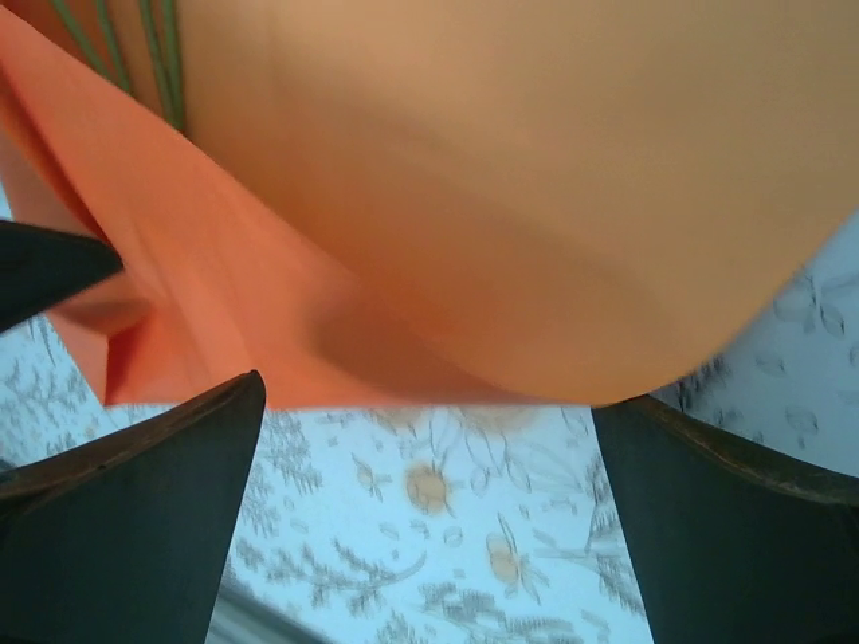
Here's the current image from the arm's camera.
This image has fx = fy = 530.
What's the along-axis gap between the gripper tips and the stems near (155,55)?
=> ~144mm
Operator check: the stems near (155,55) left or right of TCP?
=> left
